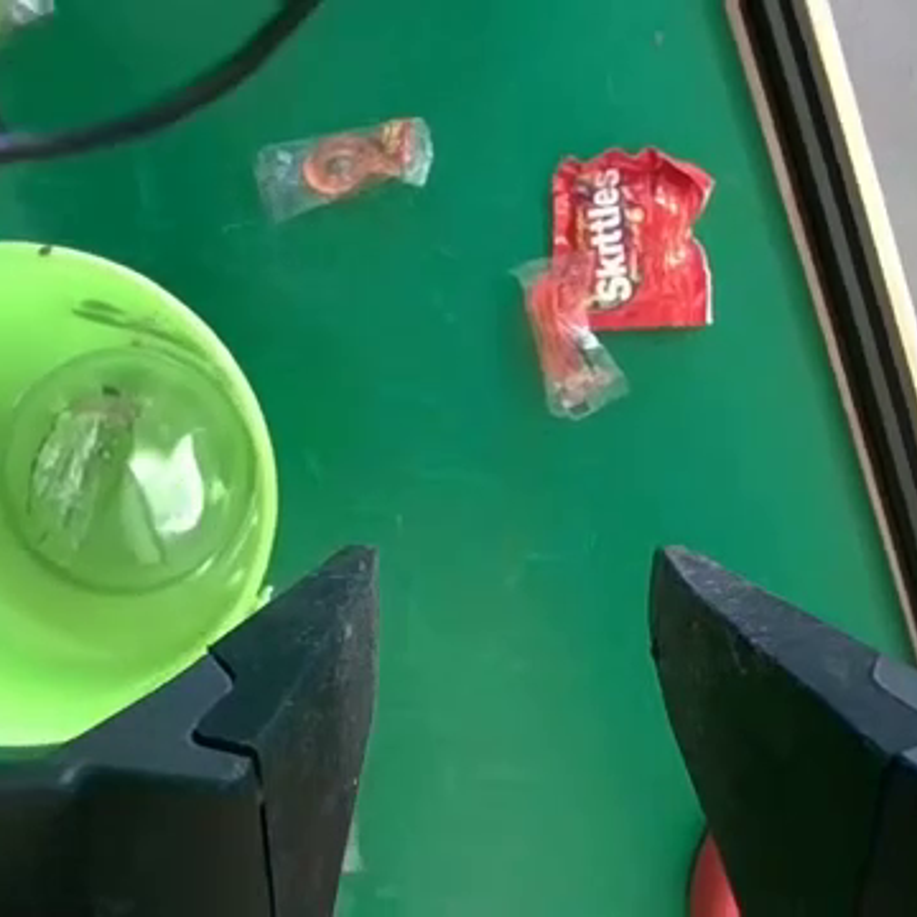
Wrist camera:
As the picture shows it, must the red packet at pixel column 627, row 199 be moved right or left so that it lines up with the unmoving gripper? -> left
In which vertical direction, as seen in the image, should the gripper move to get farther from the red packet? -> down
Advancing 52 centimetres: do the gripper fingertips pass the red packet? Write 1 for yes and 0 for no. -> 1
